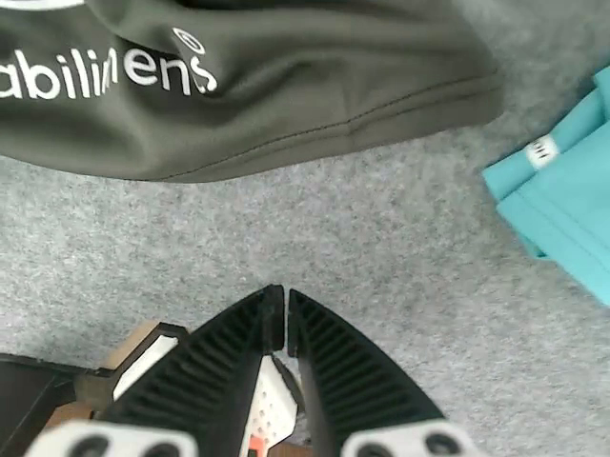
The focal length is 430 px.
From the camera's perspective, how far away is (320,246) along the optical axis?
213 millimetres

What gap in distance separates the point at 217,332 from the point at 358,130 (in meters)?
0.109

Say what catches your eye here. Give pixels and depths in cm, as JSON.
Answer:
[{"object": "teal shirt", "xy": [562, 200], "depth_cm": 16.8}]

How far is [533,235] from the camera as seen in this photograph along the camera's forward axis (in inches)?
6.87

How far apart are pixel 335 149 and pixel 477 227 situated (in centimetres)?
7.7

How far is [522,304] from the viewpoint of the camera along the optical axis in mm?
223

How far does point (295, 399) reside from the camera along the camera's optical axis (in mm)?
269

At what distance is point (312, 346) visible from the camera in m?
0.108

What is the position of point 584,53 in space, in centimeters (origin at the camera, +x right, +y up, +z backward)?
(10.2, 6.6, -16.2)

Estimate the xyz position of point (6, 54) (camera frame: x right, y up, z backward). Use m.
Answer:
(-0.124, 0.070, -0.172)

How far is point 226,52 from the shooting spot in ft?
0.549

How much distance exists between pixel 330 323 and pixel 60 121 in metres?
0.149

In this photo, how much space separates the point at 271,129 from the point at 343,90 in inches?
1.35

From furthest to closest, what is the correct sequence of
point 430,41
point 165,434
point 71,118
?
1. point 71,118
2. point 430,41
3. point 165,434

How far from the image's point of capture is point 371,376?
0.312ft

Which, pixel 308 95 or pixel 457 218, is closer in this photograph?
pixel 308 95

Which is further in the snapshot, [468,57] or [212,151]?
[212,151]

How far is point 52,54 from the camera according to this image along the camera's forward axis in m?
0.174
